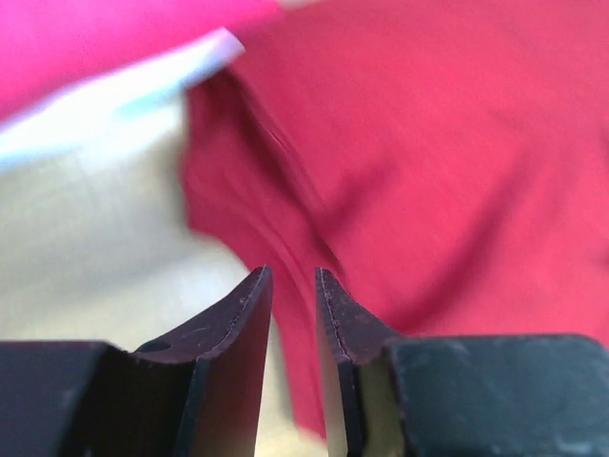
Need to know the nearer one: pixel (x=499, y=253) or pixel (x=205, y=319).
Pixel (x=205, y=319)
Tell me the distance between the camera and pixel (x=34, y=262). Measure in inches.
6.6 inches
Camera distance of pixel (x=476, y=324), in inches?
8.7 inches
What's the depth of pixel (x=241, y=189) in this frame, in inches?
7.2 inches
Estimate the distance from the camera to pixel (x=442, y=265). Measure in inches.
8.4 inches
What distance is there between pixel (x=205, y=319) and pixel (x=34, y=262), in inches?
4.9 inches
